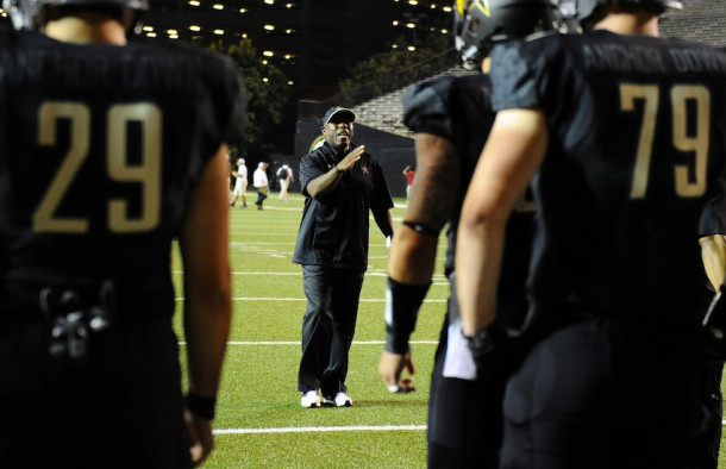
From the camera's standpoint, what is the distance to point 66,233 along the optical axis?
4594 millimetres

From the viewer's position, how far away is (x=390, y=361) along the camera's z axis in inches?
243

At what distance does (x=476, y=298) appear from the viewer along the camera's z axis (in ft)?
17.8

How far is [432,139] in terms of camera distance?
6227 mm

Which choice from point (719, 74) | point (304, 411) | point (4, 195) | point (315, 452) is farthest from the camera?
point (304, 411)

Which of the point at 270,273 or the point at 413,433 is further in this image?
the point at 270,273

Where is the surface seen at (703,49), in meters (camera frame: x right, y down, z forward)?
(0.83, -0.45, 5.59)

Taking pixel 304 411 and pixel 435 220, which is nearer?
pixel 435 220

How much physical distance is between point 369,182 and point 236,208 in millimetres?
57254

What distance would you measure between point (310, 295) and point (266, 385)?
1.60 meters

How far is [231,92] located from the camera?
16.3 feet

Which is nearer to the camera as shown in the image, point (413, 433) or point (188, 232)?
point (188, 232)

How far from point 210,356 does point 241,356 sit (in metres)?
13.4

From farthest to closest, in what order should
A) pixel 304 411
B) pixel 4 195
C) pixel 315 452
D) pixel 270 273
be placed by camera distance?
pixel 270 273 → pixel 304 411 → pixel 315 452 → pixel 4 195

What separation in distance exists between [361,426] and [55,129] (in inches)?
364

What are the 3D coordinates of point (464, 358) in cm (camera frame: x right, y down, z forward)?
(27, 33, 618)

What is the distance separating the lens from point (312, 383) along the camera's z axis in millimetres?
14789

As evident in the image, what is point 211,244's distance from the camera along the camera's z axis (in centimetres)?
507

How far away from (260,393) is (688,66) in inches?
412

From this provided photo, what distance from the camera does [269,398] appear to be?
1537 cm

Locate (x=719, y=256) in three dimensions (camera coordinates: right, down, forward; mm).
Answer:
(1573, 97, 10117)

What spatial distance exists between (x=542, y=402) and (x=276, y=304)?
2013 cm

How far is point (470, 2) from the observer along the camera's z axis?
6762 mm
